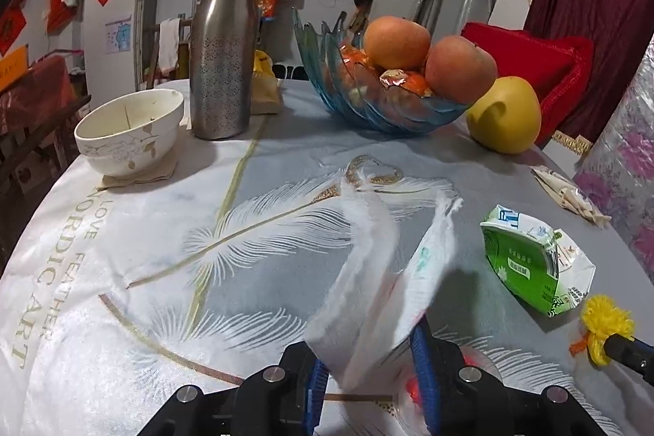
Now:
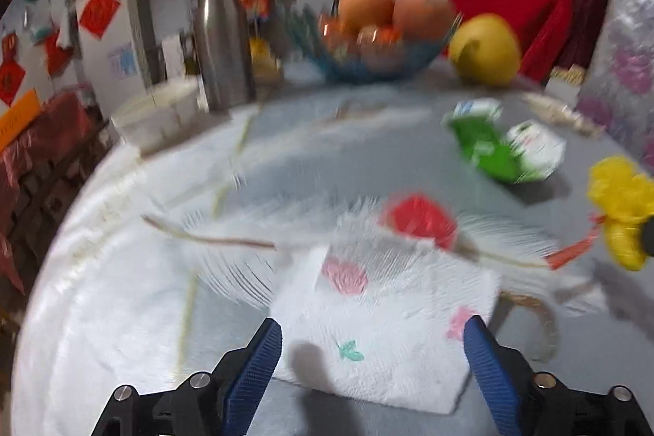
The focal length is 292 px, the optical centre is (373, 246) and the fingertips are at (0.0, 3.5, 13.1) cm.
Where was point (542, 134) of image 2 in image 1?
[573, 248]
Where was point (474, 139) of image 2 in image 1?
[508, 252]
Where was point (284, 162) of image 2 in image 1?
[283, 248]
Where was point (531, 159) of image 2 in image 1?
[562, 282]
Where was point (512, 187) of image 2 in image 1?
[541, 316]
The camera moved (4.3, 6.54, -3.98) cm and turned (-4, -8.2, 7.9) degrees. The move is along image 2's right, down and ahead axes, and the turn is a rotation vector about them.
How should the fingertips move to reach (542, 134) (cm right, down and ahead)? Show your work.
Match in image 1: (573, 248)
Lens distortion: too large to triangulate
Depth by eye ≈ 21.9 cm
Right of the camera ≈ 15.3 cm
Down from the camera ≈ -10.1 cm
From the fingertips = (right, down, depth) - fingertips = (15.3, -10.1, 21.9) - (0.0, 3.5, 13.1) = (15.3, -13.6, 8.8) cm
Between the fingers? no
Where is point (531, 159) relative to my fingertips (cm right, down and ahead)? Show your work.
Match in image 1: (562, 282)
Lens distortion: too large to triangulate
Depth by eye ≈ 21.8 cm
Right of the camera ≈ 13.6 cm
Down from the camera ≈ -7.5 cm
From the fingertips = (right, down, depth) - fingertips = (13.6, -7.5, 21.8) - (0.0, 3.5, 13.1) = (13.6, -11.0, 8.7) cm
Between the fingers? no
